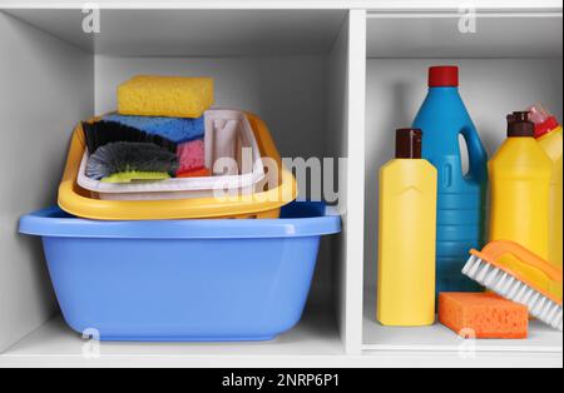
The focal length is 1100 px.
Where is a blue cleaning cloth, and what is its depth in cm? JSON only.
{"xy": [164, 127], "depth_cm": 126.9}
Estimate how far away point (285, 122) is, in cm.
150.1
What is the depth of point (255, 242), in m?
1.183
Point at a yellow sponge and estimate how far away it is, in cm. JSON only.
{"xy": [166, 96], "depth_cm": 126.1}
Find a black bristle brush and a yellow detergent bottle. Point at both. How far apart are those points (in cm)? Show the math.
Black bristle brush: at (120, 134), depth ≈ 124.5 cm
Yellow detergent bottle: at (407, 237), depth ≈ 125.8 cm
Offset in the image plane ≈ 34.5 cm
Depth offset = 125.8 - 124.5 = 1.3 cm
Straight-line distance = sqrt(offset in the image plane^2 + depth offset^2) = sqrt(34.5^2 + 1.3^2) = 34.5 cm
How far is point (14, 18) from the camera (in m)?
1.207
